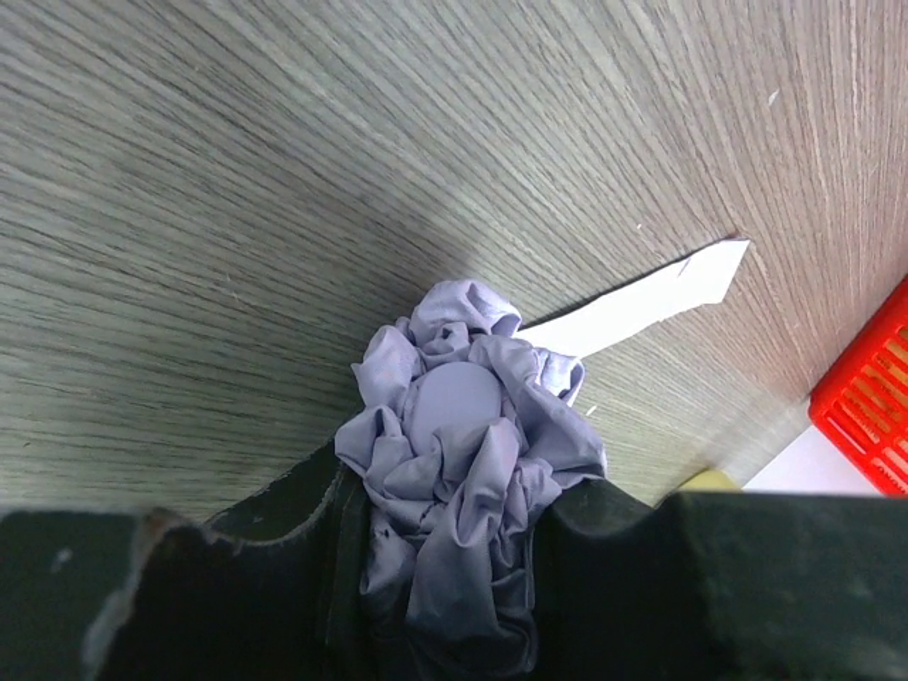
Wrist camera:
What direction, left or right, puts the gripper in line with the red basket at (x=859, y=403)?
Right, as far as I can tell.
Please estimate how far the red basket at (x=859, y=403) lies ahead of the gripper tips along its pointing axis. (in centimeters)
Approximately 16.4 cm.
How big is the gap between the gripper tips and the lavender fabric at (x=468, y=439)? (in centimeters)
Approximately 5.6 cm.
